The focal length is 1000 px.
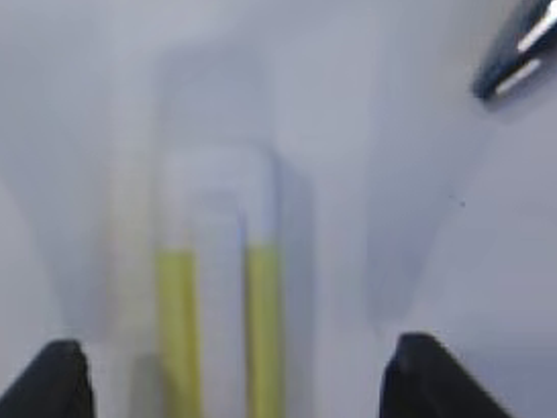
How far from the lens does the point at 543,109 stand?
0.430 ft

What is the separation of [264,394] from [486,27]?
5.4 centimetres

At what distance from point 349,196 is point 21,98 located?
44 mm

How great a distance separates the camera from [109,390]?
0.448 feet

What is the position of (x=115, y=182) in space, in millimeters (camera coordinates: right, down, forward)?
(-21, -3, 129)

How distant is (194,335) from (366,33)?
0.04 m

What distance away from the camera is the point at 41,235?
5.14 inches

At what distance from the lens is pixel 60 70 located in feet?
0.41

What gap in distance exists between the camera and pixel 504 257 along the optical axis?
136 millimetres

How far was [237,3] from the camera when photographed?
0.12 m

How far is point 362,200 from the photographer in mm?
132

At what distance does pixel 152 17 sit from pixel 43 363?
45mm

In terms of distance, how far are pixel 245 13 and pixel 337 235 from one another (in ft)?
0.10

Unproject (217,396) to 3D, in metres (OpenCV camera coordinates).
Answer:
(-0.008, 0.023, 0.124)

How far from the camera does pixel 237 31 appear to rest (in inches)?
4.94

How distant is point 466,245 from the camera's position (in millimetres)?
135

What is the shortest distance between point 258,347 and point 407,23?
0.04 meters

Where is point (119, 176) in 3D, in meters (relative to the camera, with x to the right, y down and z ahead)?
(-0.021, -0.004, 0.129)
